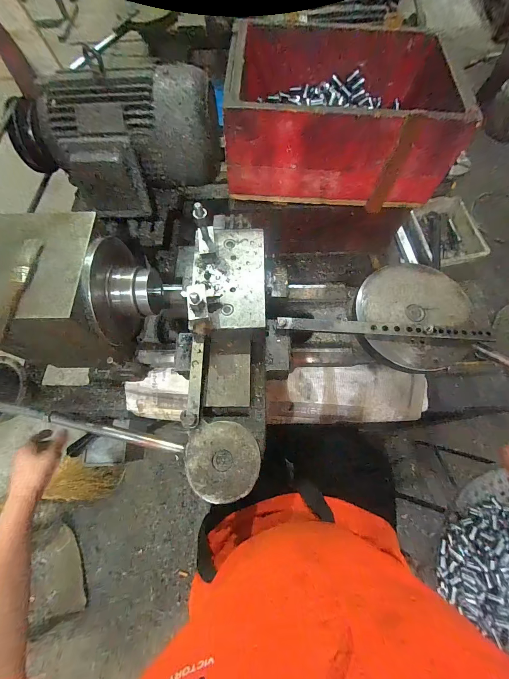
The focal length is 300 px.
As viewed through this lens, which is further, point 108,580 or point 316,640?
point 108,580

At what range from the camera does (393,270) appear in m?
0.511

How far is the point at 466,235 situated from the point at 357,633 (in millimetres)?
764

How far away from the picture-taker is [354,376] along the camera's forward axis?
563 millimetres

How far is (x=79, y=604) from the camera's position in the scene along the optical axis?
3.540 ft

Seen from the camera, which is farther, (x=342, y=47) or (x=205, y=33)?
(x=205, y=33)

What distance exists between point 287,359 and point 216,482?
0.666 feet

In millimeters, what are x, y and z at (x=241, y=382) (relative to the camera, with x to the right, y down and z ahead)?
(-19, 64, 445)

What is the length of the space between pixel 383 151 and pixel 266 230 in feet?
0.858

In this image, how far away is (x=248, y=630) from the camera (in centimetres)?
22.4

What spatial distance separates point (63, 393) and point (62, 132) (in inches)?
19.01

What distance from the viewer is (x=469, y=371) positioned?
587 millimetres

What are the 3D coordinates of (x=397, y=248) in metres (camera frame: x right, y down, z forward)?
(0.334, -0.214, 0.704)

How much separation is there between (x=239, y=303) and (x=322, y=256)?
33.1 cm

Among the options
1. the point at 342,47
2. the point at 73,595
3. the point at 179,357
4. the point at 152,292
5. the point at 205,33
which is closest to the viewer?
the point at 152,292

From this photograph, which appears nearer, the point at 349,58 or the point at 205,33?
the point at 349,58

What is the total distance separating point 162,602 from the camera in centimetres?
106.8

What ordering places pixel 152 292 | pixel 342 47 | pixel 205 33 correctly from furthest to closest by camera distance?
1. pixel 205 33
2. pixel 342 47
3. pixel 152 292

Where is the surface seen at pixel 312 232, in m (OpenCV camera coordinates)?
(0.128, -0.236, 0.659)

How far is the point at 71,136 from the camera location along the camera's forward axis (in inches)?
19.98

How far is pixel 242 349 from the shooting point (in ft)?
1.516

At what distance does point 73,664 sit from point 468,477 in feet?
4.491

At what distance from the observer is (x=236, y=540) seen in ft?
1.570
